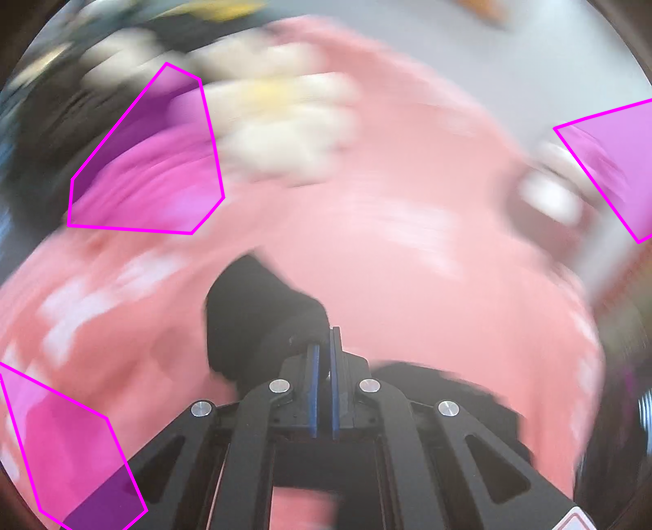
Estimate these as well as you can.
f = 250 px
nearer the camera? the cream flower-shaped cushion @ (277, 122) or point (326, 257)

Point (326, 257) is in front.

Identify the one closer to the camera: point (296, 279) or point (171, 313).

That would be point (171, 313).

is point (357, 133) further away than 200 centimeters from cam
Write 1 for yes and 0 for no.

0

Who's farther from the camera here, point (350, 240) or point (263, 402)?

I think point (350, 240).

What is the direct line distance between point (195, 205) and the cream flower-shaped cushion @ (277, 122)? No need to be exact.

approx 35 centimeters

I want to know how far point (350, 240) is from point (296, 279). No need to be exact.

That's roughly 19 centimeters.

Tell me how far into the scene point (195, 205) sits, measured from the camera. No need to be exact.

39 centimeters or so.

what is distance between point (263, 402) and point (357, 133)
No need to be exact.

About 80 centimeters, straight-line.

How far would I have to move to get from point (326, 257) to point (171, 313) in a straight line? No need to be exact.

27 centimeters or so.

